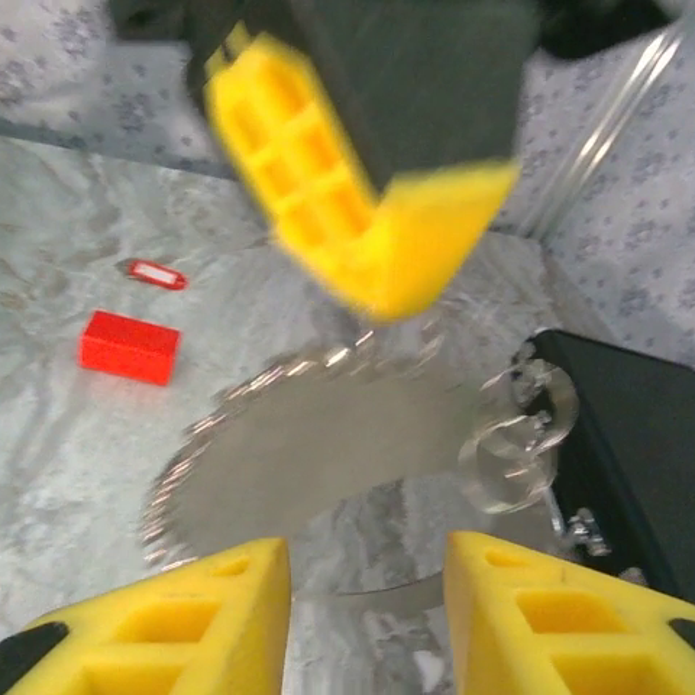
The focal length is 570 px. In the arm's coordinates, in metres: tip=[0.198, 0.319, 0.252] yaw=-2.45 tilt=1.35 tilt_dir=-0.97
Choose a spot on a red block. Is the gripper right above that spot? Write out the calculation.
Red block: pixel (129, 345)
Going straight down, the gripper lands: below the image
Gap right in the image ≈ -0.088 m
Gap up in the image ≈ 0.243 m
Image right, in the arm's axes = (cos(yaw), sin(yaw)) = (cos(-2.45), sin(-2.45)) = (-0.770, -0.638)
Image up, in the arm's axes = (-sin(yaw), cos(yaw)) = (0.638, -0.770)
Move = gap right · image right + gap up · image up = -0.088 · (-0.770, -0.638) + 0.243 · (0.638, -0.770) = (0.223, -0.131) m
New position = tip + move = (0.198, 0.319) + (0.223, -0.131) = (0.421, 0.188) m
Length of the move = √(0.223² + (-0.131)²) = 0.259 m
Lined up (within 0.02 m)? 0.259 ≥ 0.02, so no
